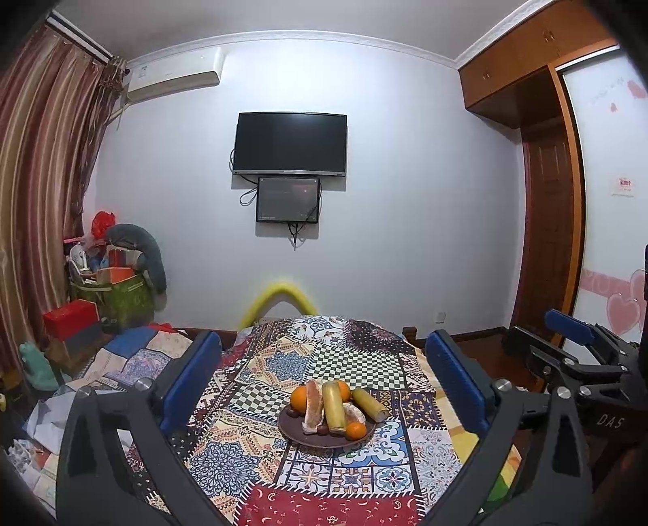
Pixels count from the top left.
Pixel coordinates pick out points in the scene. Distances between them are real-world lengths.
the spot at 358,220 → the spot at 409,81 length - 1.25 meters
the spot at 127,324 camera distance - 1.16 meters
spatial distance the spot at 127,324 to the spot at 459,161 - 2.64 meters
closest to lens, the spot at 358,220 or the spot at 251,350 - the spot at 251,350
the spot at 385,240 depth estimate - 1.69 meters
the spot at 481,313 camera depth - 1.92 meters
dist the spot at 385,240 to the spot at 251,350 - 1.23 meters
